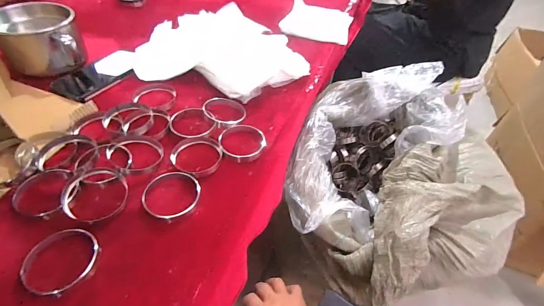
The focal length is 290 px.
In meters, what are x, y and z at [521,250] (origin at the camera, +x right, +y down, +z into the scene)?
(0.939, 0.366, 1.060)

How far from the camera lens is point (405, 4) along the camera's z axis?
1.118 metres

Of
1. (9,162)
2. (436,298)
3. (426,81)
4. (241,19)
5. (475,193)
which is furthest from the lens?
(436,298)

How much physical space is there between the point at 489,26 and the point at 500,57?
1.306m

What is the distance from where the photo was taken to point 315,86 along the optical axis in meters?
0.595

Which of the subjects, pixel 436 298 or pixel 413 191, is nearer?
pixel 413 191

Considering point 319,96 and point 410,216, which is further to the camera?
point 319,96

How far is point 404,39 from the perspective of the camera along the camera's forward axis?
1.034 m

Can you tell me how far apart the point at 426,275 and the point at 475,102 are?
204.4 cm

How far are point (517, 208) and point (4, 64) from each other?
964 mm

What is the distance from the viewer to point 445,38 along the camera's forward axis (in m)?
1.044

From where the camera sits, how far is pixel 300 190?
0.539 m

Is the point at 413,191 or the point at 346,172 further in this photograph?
the point at 346,172

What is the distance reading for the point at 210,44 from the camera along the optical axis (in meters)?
0.618

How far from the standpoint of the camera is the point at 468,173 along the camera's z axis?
2.004 feet

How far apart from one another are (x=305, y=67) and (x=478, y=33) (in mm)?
823

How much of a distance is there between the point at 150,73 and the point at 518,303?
141.5 centimetres

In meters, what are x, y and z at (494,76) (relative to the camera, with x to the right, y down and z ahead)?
(1.587, -0.543, 2.032)

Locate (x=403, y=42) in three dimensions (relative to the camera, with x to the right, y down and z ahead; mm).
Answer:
(474, -400, 1038)

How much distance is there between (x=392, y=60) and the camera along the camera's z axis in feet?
3.496

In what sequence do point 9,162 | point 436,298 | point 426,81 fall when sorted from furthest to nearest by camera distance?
point 436,298
point 426,81
point 9,162

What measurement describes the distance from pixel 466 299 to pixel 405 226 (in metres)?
0.869

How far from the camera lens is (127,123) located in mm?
464
